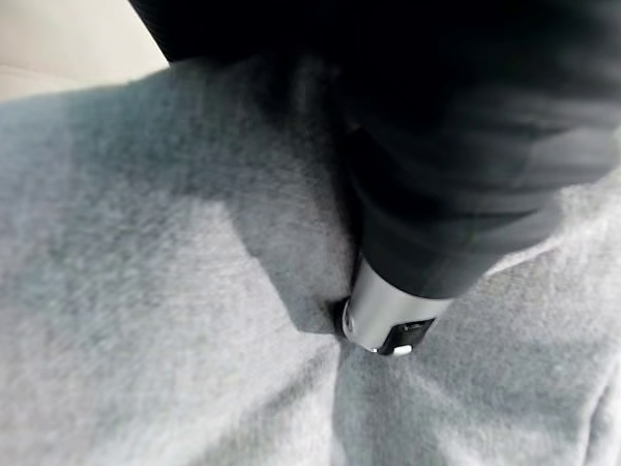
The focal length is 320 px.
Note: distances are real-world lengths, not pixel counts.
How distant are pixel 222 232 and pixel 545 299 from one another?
8.3 centimetres

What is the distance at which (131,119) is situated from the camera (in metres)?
0.073

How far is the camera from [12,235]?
6.7 cm

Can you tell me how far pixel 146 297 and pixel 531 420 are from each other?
0.110m

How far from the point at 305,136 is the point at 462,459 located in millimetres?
98

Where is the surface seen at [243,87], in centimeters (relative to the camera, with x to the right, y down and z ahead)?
(-1.5, -3.2, 7.4)

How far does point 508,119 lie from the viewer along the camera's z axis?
5.1 centimetres

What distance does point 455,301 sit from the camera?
0.301ft

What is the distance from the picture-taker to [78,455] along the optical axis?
63 mm

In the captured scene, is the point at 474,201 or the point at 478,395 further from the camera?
the point at 478,395

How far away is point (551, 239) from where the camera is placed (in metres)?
0.080

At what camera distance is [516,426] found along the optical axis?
91 millimetres

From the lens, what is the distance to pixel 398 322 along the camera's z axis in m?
0.076

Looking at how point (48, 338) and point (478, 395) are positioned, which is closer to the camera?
point (48, 338)

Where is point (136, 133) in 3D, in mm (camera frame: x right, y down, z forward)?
(-38, -22, 73)

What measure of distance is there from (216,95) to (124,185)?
28 mm
